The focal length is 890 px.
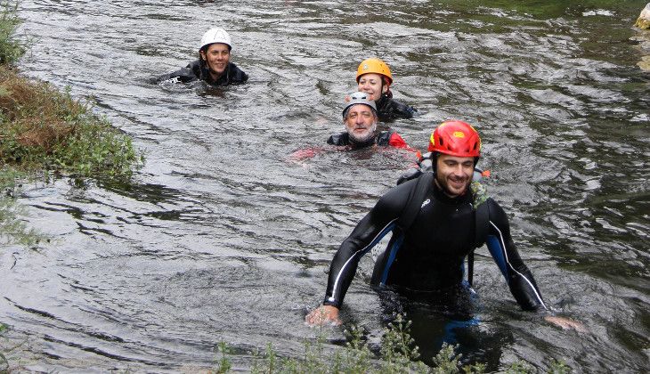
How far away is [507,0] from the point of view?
24.8 metres

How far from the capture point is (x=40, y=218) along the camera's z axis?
335 inches

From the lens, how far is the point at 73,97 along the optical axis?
13.6 m

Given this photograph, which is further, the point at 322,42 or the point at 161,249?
the point at 322,42

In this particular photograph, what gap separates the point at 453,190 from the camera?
672cm

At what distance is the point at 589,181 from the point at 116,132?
5.91 m

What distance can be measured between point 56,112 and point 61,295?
442cm

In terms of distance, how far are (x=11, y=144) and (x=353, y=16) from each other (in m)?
13.7

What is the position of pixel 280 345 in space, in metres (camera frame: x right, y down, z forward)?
(-0.32, 1.14, 6.38)

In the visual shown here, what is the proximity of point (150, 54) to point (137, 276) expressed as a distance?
10.9 meters

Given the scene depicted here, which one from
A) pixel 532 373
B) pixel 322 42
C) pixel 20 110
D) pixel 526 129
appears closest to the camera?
pixel 532 373

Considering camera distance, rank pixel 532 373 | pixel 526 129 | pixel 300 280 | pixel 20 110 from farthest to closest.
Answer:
1. pixel 526 129
2. pixel 20 110
3. pixel 300 280
4. pixel 532 373

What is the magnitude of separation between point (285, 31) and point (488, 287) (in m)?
13.3

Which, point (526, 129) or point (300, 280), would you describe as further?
point (526, 129)

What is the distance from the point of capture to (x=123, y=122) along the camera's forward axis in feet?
41.6

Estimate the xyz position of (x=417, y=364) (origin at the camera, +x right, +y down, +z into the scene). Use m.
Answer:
(0.55, 1.06, 5.31)

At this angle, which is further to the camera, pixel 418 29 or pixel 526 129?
pixel 418 29

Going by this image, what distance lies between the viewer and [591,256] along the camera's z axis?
8523 mm

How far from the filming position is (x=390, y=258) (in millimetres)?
7277

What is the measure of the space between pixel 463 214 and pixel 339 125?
6.92m

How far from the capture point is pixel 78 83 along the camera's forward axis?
586 inches

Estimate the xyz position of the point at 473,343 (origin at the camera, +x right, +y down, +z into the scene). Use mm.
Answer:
(1124, 1184, 6730)

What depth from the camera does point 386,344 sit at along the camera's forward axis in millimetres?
5535
